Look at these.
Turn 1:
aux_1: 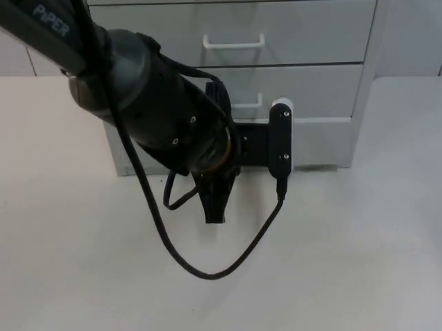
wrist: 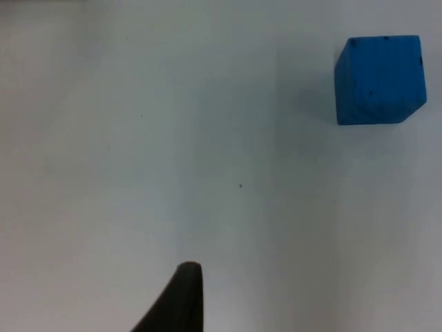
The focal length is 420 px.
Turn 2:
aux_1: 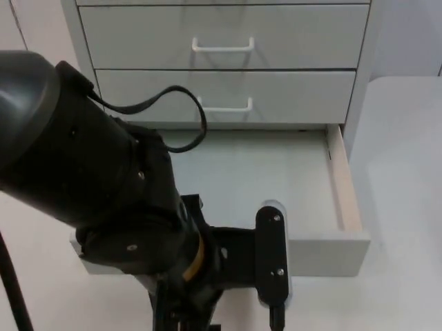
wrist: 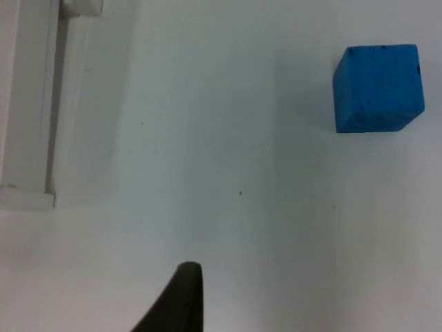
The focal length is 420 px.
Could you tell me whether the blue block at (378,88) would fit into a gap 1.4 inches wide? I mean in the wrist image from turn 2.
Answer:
No
